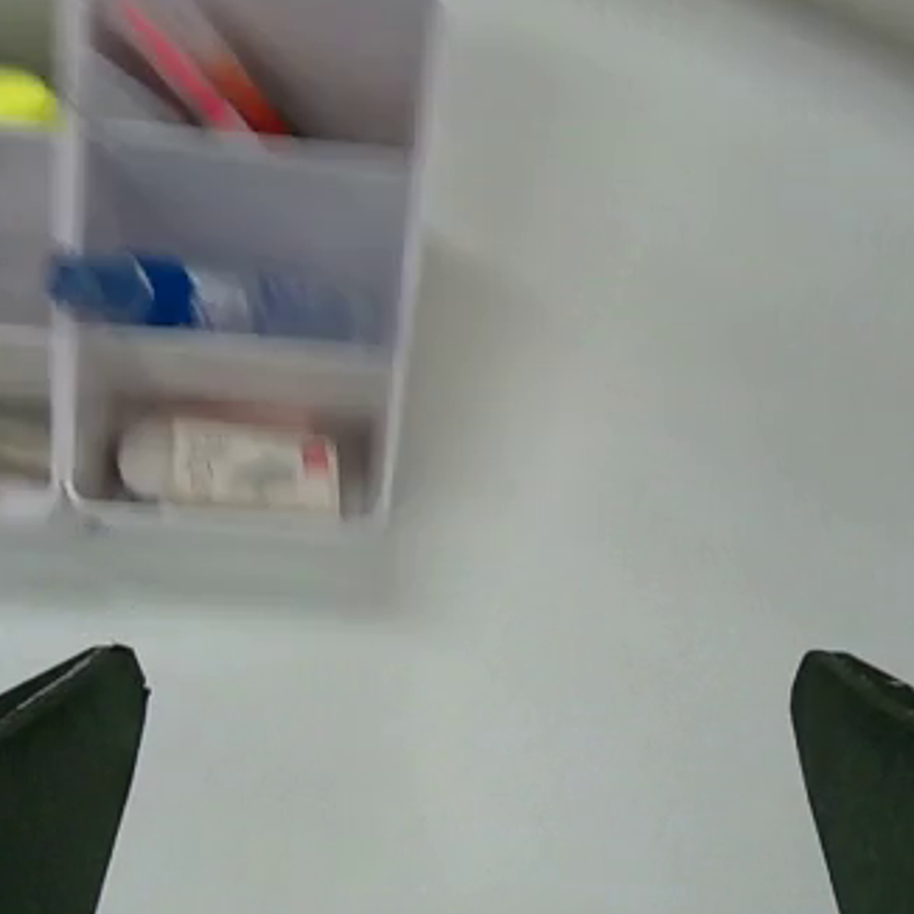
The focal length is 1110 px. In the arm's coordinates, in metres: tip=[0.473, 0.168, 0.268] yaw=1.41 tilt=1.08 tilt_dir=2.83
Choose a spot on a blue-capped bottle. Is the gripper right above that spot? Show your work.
Blue-capped bottle: pixel (178, 292)
Where the gripper would land: (282, 719)
Offset right in the image ≈ -0.043 m
Offset up in the image ≈ 0.120 m
Image right, in the arm's axes = (cos(yaw), sin(yaw)) = (cos(1.41), sin(1.41)) = (0.160, 0.987)
Image up, in the arm's axes = (-sin(yaw), cos(yaw)) = (-0.987, 0.160)
Move = offset right × image right + offset up × image up = -0.043 × (0.160, 0.987) + 0.120 × (-0.987, 0.160) = (-0.125, -0.023) m
New position = tip + move = (0.473, 0.168) + (-0.125, -0.023) = (0.348, 0.145) m
Length of the move = √((-0.125)² + (-0.023)²) = 0.127 m
Lined up (within 0.02 m)? 0.127 ≥ 0.02, so no
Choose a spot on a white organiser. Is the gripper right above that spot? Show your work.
White organiser: pixel (79, 203)
Where the gripper would land: (282, 719)
Offset right in the image ≈ -0.069 m
Offset up in the image ≈ 0.134 m
Image right, in the arm's axes = (cos(yaw), sin(yaw)) = (cos(1.41), sin(1.41)) = (0.160, 0.987)
Image up, in the arm's axes = (-sin(yaw), cos(yaw)) = (-0.987, 0.160)
Move = offset right × image right + offset up × image up = -0.069 × (0.160, 0.987) + 0.134 × (-0.987, 0.160) = (-0.143, -0.047) m
New position = tip + move = (0.473, 0.168) + (-0.143, -0.047) = (0.330, 0.121) m
Length of the move = √((-0.143)² + (-0.047)²) = 0.151 m
Lined up (within 0.02 m)? 0.151 ≥ 0.02, so no
